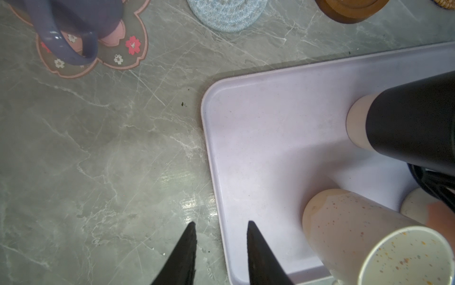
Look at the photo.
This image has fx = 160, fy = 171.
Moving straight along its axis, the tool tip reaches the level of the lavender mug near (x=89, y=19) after 12.0 centimetres.
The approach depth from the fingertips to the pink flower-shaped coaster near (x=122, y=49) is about 15.0 centimetres.
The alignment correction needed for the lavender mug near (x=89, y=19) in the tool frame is 12.1 centimetres to the left and 11.5 centimetres up.
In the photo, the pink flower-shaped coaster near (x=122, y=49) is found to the left of the gripper.
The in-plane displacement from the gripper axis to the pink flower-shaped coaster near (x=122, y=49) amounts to 11.3 centimetres to the left and 9.3 centimetres up.
